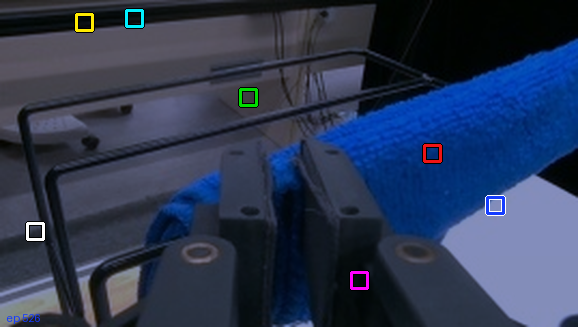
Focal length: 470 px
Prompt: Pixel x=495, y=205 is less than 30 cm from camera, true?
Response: nope

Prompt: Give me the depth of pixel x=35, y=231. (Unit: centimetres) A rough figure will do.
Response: around 134 cm

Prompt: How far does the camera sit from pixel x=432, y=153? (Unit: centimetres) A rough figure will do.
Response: around 14 cm

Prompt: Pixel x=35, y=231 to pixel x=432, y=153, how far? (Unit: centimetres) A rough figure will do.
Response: around 147 cm

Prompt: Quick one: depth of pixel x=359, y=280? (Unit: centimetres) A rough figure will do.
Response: around 8 cm

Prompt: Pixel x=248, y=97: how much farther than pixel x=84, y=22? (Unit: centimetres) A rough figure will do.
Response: around 111 cm

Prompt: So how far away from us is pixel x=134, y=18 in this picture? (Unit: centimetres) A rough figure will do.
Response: around 97 cm

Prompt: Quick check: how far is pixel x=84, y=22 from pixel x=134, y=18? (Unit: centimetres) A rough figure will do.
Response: around 11 cm

